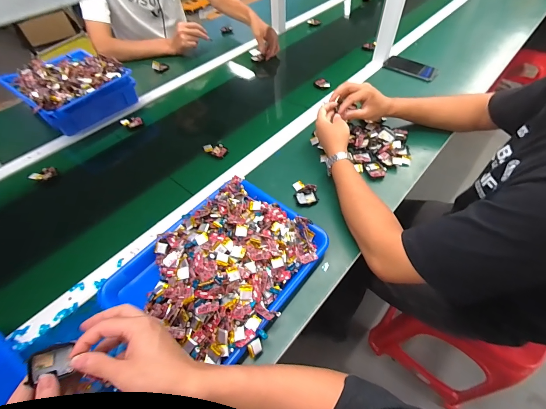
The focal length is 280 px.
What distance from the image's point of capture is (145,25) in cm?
107.6

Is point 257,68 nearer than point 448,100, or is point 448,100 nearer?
point 448,100

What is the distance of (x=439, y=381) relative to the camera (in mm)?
860

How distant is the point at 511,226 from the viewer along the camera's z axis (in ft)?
1.136

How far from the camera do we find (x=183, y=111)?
48.71 inches

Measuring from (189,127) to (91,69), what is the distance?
540mm

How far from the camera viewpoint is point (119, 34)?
1055mm

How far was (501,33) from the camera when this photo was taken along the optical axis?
1427 mm

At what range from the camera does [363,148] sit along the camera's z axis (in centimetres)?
64.9

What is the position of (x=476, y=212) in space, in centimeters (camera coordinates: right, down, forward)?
(27.5, 1.0, 37.6)

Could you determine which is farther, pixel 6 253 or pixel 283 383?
pixel 6 253

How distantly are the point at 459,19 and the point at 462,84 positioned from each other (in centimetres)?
42.2

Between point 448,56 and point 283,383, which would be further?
point 448,56

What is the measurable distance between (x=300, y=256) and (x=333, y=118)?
34.2cm

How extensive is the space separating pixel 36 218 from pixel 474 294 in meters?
0.991

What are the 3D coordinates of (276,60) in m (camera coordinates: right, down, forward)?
(0.013, -0.510, 0.989)

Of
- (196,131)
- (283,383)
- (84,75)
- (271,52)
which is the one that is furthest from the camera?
(196,131)

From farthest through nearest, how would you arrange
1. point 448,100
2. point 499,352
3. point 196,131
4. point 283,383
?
point 196,131
point 499,352
point 448,100
point 283,383

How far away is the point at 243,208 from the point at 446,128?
51.8 centimetres

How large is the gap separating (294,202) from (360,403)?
0.351 meters

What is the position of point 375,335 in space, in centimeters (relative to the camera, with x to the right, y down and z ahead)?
(37.9, 48.4, 102.8)

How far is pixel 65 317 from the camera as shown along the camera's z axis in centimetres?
46.2

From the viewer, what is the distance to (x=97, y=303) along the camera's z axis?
1.509 feet
